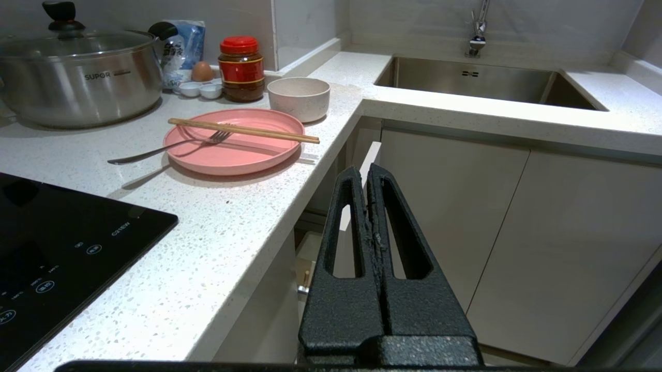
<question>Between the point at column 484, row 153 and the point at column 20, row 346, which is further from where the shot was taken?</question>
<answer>The point at column 484, row 153 is more distant.</answer>
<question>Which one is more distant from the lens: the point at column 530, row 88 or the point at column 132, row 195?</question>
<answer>Farther: the point at column 530, row 88</answer>
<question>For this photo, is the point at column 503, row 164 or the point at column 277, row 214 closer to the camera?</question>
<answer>Should be the point at column 277, row 214.</answer>
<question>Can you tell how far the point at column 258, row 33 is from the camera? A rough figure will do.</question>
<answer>About 27 inches.</answer>
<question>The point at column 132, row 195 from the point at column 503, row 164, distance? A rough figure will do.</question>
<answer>About 28 inches apart.</answer>
